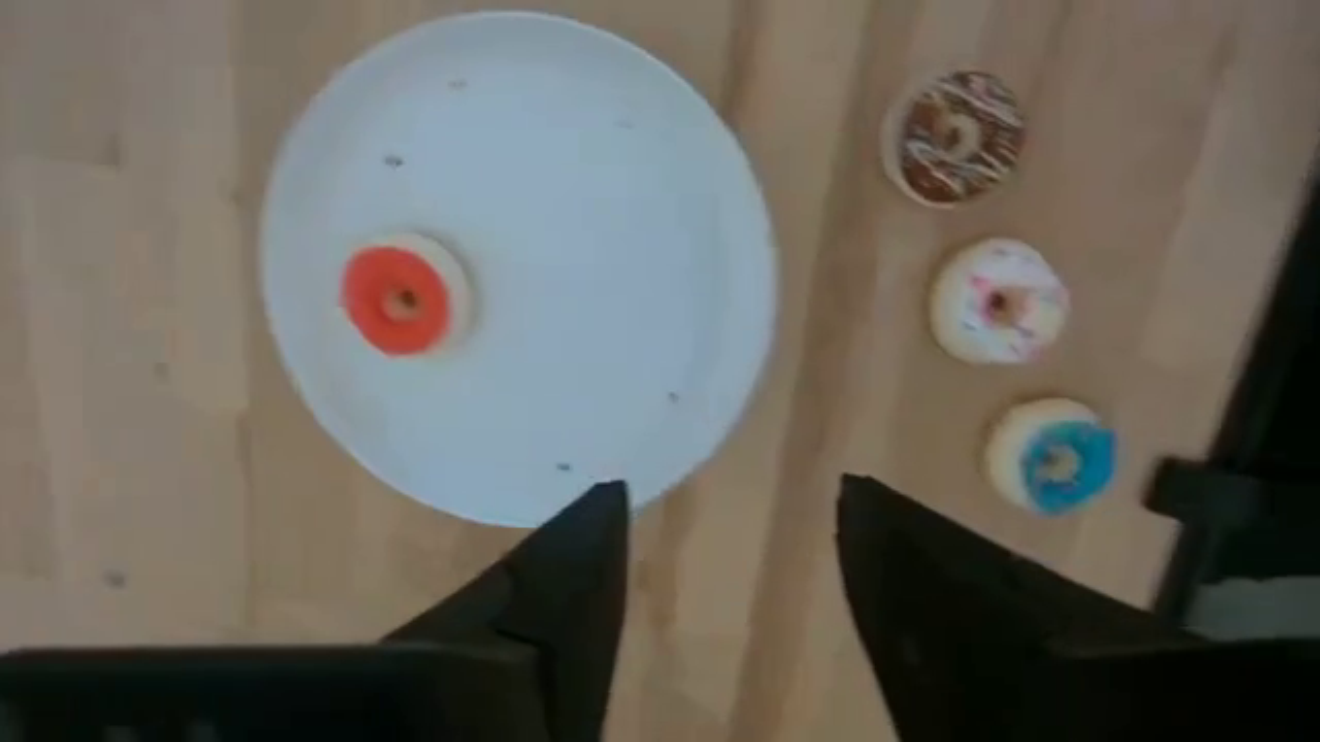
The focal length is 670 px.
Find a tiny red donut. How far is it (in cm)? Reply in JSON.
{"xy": [407, 299], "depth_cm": 25.9}
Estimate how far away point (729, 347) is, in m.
0.27
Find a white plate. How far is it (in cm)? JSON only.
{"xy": [580, 124], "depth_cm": 25.2}
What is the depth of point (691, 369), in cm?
27.5
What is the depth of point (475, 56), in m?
0.24
